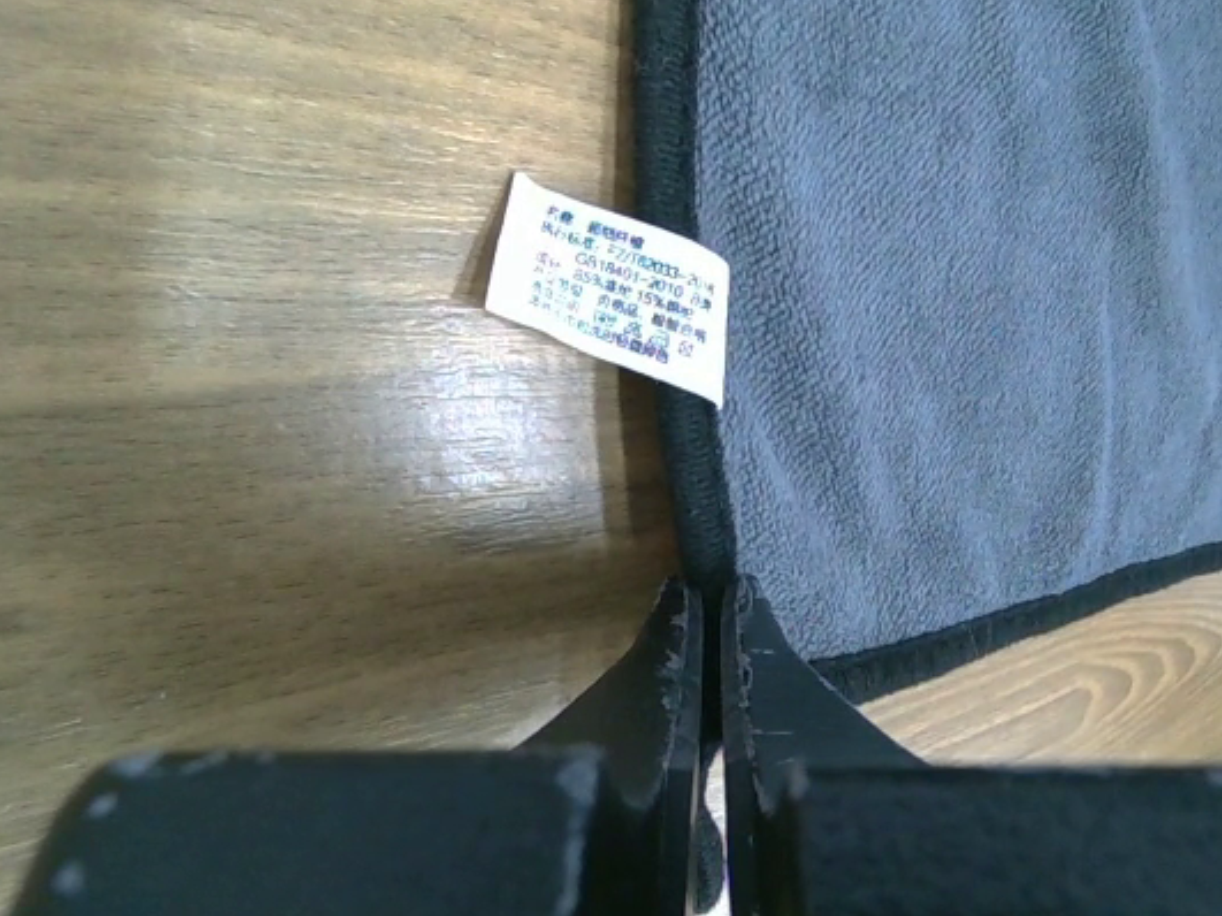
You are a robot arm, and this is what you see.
A gripper closing on the white care label needs an opening of about 2.0cm.
Based on the photo, the length of the white care label is estimated at 3.6cm.
The nearer to the camera, of the white care label and the cloth, is the white care label.
